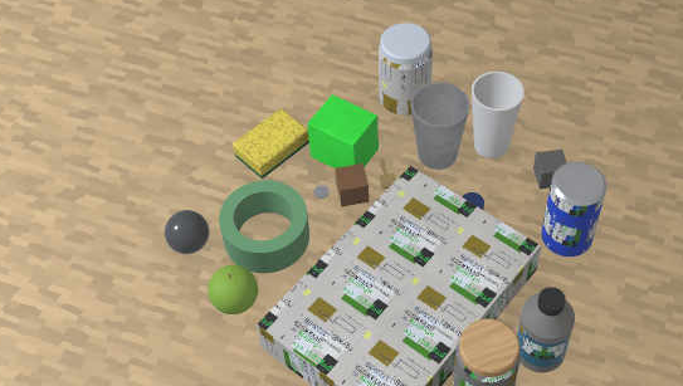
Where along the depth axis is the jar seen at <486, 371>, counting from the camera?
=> approx. 3.6 feet
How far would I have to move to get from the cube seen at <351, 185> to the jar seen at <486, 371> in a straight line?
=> approx. 1.2 feet
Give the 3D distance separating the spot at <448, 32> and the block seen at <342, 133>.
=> approx. 1.0 feet
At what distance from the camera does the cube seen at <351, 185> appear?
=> approx. 4.5 feet
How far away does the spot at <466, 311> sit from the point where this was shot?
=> approx. 4.0 feet
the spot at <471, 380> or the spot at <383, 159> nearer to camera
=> the spot at <471, 380>
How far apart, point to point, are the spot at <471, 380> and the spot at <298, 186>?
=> approx. 1.4 feet
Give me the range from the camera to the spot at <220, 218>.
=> approx. 4.4 feet
